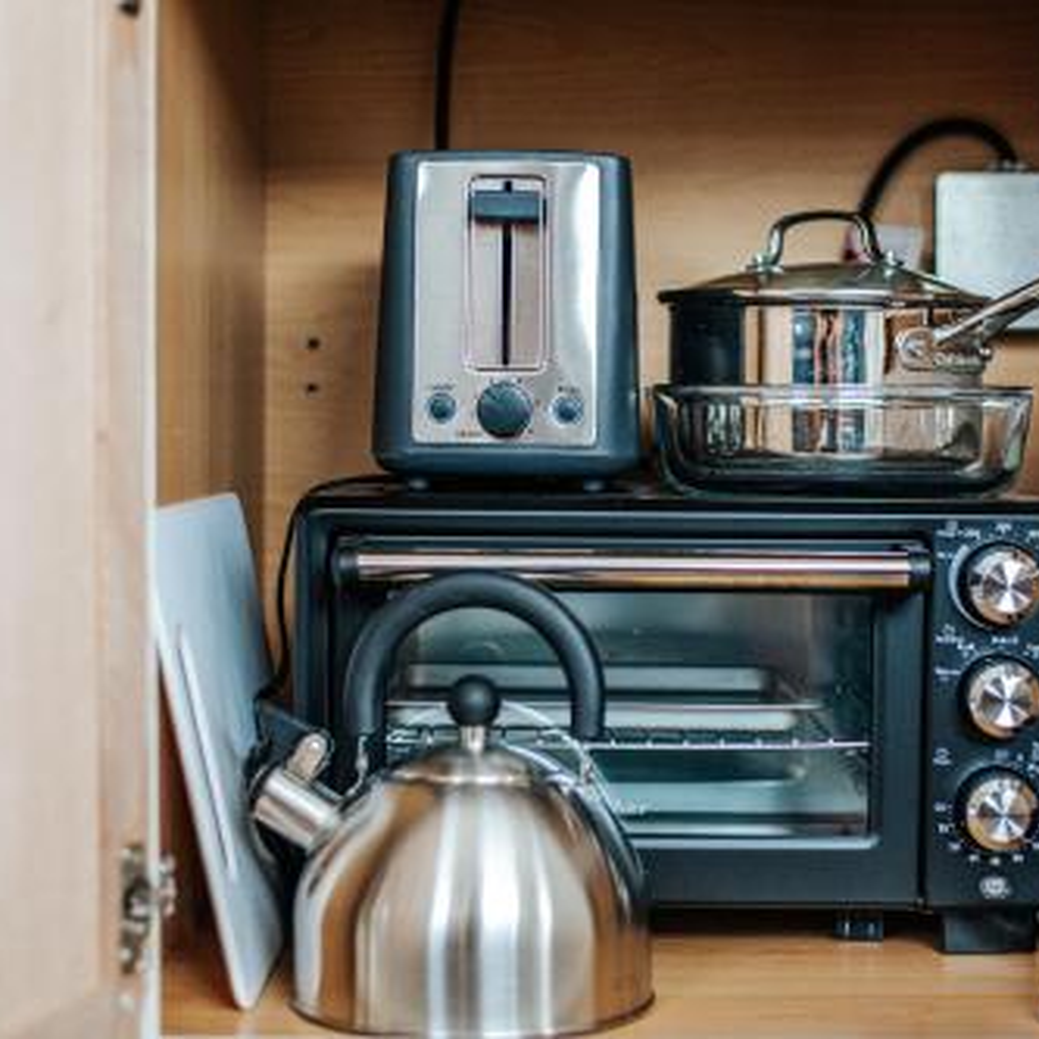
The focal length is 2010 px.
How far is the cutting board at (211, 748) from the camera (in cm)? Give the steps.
Endpoints: (195, 498), (247, 1007)
Physical span ≈ 27.7 cm
Span in the image = sqrt((247 - 195)^2 + (1007 - 498)^2) = 512 px
Distance from the camera = focal length * physical span / span in the image = 2010 * 27.7 / 512 = 108.7 cm
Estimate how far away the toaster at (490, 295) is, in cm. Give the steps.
Endpoints: (505, 151), (505, 478)
Physical span ≈ 20.0 cm
Span in the image = 478 - 151 = 327 px
Distance from the camera = focal length * physical span / span in the image = 2010 * 20.0 / 327 = 122.9 cm
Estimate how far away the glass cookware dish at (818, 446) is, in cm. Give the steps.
Endpoints: (654, 439), (1027, 441)
Physical span ≈ 21.8 cm
Span in the image = sqrt((1027 - 654)^2 + (441 - 439)^2) = 373 px
Distance from the camera = focal length * physical span / span in the image = 2010 * 21.8 / 373 = 117.5 cm
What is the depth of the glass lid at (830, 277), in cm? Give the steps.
Endpoints: (659, 293), (987, 299)
Physical span ≈ 19.3 cm
Span in the image = sqrt((987 - 659)^2 + (299 - 293)^2) = 328 px
Distance from the camera = focal length * physical span / span in the image = 2010 * 19.3 / 328 = 118.3 cm
